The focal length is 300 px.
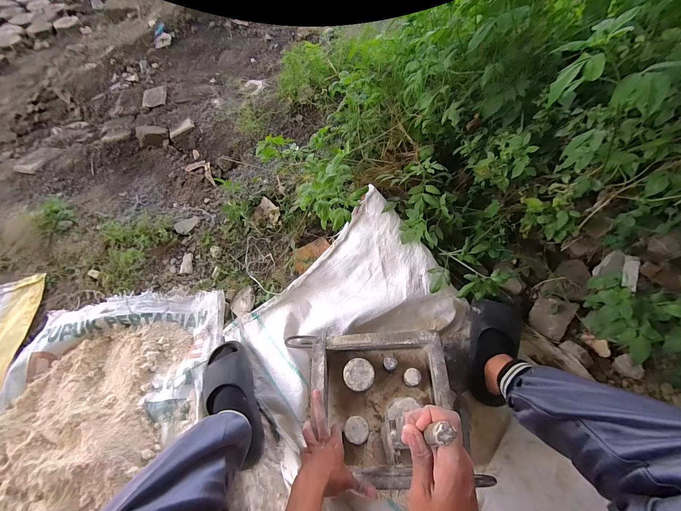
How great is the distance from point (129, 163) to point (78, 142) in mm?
258

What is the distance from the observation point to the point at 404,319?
2.281ft

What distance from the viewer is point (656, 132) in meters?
0.526

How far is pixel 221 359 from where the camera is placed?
68.4 centimetres

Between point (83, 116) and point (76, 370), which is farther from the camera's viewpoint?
point (83, 116)

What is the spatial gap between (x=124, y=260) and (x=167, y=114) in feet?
2.371

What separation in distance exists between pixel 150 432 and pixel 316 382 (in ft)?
1.265

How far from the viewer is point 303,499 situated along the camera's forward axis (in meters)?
0.366

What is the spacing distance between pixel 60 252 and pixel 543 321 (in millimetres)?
1339

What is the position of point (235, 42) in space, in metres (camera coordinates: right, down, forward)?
(-0.540, -1.097, 1.547)

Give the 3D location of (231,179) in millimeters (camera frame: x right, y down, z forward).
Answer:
(-369, -258, 1017)

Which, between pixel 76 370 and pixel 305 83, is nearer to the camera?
pixel 76 370

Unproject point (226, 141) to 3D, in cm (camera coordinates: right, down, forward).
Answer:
(-42.0, -42.0, 110.2)

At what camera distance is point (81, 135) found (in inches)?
48.30

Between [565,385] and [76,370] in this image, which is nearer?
[565,385]

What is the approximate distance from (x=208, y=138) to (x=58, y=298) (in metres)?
0.702

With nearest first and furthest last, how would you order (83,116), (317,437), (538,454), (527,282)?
(317,437), (538,454), (527,282), (83,116)

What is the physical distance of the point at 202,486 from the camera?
1.084ft

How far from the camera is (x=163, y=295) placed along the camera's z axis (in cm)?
79.1

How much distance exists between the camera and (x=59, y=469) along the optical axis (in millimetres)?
560

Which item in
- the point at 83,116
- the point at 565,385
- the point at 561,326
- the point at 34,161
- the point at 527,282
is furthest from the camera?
the point at 83,116

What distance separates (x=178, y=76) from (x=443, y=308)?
62.34 inches

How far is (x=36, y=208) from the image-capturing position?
37.88 inches
